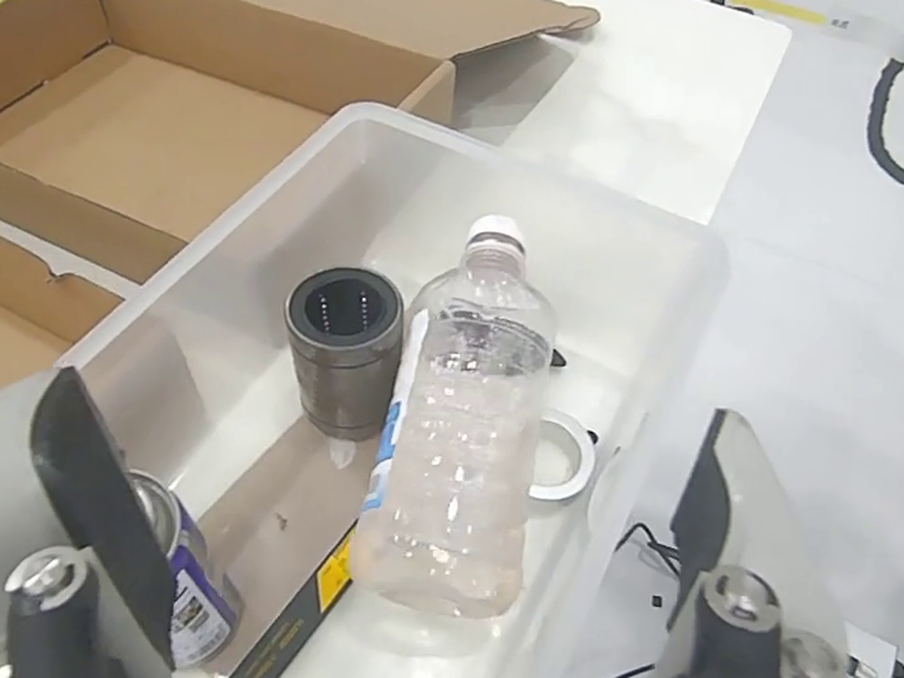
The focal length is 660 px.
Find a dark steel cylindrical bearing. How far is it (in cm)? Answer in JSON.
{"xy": [343, 317], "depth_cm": 30.3}
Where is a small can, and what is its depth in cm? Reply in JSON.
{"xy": [204, 614], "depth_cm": 24.9}
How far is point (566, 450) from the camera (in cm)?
31.7
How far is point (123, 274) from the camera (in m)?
0.38
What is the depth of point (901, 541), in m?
1.05
